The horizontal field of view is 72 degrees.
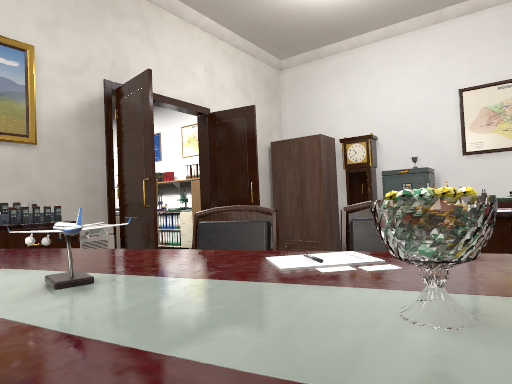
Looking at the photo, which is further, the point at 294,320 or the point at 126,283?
the point at 126,283

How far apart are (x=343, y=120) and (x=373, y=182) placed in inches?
48.45

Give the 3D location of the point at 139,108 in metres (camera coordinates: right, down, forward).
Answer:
(-1.117, -0.800, 3.376)

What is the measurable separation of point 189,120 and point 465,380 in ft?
27.143

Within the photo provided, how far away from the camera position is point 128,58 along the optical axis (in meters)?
4.024

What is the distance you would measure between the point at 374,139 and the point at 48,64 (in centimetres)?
446.6

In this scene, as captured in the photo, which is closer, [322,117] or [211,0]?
[211,0]

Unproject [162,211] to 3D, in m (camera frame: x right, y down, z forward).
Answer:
(-2.052, 0.428, 7.730)

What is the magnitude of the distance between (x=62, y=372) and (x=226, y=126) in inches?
179.01

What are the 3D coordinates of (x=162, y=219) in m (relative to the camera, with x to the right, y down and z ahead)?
(-2.077, 0.611, 7.826)

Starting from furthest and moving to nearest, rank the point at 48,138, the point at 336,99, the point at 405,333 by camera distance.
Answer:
the point at 336,99 > the point at 48,138 > the point at 405,333

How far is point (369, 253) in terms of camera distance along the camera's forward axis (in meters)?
1.109

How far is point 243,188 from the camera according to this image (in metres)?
4.672

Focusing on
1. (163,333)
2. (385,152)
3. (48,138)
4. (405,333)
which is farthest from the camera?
(385,152)

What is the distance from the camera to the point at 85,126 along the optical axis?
3.564 meters

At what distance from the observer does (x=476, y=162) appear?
193.37 inches

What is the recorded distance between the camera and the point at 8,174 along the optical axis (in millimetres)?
2988

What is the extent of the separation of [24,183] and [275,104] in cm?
452.7

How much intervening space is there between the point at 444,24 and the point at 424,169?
2.215 m

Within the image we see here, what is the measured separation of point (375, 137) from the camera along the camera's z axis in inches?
219.22

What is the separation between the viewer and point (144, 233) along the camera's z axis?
3.329 meters

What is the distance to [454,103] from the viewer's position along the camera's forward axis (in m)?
5.067

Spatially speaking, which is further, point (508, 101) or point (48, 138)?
point (508, 101)
